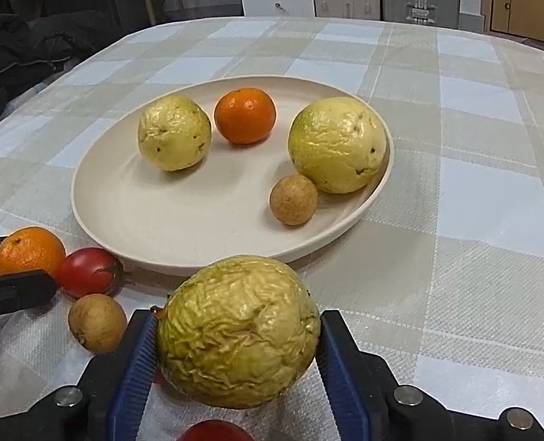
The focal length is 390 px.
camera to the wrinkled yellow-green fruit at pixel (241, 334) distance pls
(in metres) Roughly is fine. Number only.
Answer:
0.10
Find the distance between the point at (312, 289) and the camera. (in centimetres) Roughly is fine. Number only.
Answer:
19
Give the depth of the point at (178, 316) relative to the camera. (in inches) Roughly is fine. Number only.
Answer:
4
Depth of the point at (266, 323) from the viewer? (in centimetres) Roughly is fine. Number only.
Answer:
10
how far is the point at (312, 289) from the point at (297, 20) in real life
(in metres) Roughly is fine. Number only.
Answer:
0.48
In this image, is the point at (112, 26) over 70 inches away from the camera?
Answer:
No
